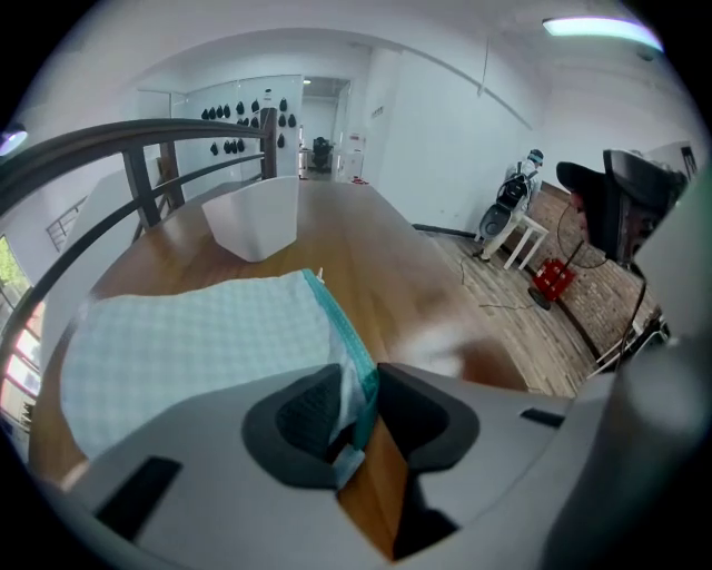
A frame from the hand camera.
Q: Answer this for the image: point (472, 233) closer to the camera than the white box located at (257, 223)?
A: No
